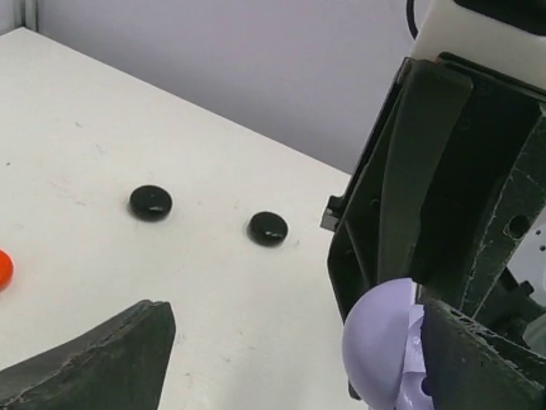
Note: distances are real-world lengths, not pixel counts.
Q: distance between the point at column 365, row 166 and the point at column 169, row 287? 363 millimetres
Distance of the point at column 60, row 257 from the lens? 515 millimetres
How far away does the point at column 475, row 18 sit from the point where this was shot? 184 millimetres
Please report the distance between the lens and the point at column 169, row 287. 525 millimetres
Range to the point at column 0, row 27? 810 millimetres
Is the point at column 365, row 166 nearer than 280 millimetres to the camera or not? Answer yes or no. yes
